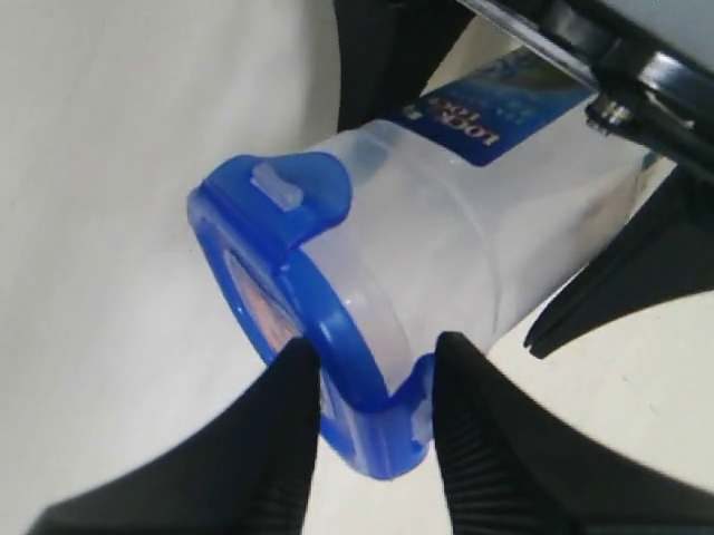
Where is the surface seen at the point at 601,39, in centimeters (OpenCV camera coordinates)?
(4.0, -3.4, 9.1)

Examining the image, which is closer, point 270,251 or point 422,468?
point 270,251

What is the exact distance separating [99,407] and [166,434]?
28 mm

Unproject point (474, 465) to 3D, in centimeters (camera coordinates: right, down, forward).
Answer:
(1.8, 3.2, 8.2)

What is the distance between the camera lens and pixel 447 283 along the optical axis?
12.1cm

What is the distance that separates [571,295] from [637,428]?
17.0 centimetres

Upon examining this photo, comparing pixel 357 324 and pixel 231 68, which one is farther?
pixel 231 68

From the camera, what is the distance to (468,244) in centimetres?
12.4

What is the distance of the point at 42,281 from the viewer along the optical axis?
0.198m

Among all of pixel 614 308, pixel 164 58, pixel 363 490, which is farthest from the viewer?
pixel 363 490

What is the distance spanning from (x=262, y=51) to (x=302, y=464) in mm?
152

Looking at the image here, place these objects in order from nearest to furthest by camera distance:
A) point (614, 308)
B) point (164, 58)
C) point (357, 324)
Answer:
point (357, 324), point (614, 308), point (164, 58)

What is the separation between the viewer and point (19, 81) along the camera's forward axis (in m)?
0.183

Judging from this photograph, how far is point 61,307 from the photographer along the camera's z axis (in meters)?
0.202

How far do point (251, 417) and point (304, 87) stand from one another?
15.1 cm

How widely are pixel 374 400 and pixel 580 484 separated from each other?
55mm

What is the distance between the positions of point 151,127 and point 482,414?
16.1cm

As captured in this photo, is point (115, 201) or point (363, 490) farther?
point (363, 490)

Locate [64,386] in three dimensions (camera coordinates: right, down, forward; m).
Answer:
(-0.109, 0.052, 0.208)

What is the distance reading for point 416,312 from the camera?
11.6cm

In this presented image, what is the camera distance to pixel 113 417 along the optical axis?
8.44 inches

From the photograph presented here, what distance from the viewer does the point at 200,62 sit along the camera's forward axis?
0.642ft

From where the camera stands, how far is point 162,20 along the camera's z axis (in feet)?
0.624
